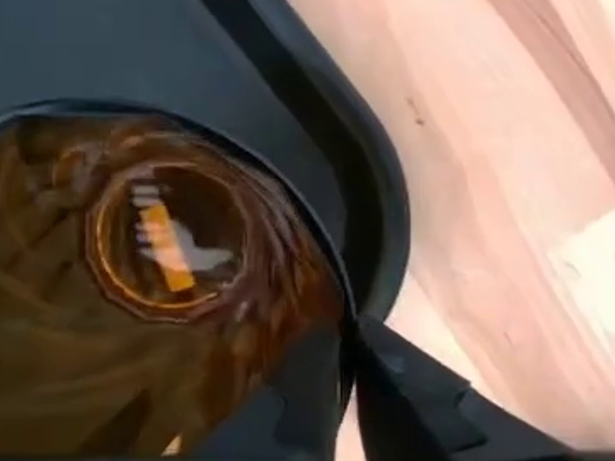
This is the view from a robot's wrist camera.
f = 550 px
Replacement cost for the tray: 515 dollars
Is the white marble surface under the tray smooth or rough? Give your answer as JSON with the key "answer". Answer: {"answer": "The surface isn't white marble; it looks like light wood with pinkish-brown grain."}
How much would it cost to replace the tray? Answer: 515 dollars
Tell me how far into the scene the desk near (609, 155) sits, measured from the camera. (in inches) Answer: 7.9in.
What is the distance between the camera and the spot at (183, 92), in inches? Answer: 7.9in.
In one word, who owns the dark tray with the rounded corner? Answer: Unknown
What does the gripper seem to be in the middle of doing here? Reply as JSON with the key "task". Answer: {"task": "holding a shiny brown see-through dish by its rim over a dark tray, either picking it up or putting it down"}
What distance is there between the spot at (452, 39) and the spot at (539, 341), in inches? Answer: 4.7in.
Say how far the desk near (609, 155) is from the spot at (183, 92). (in inches) Answer: 6.1in.
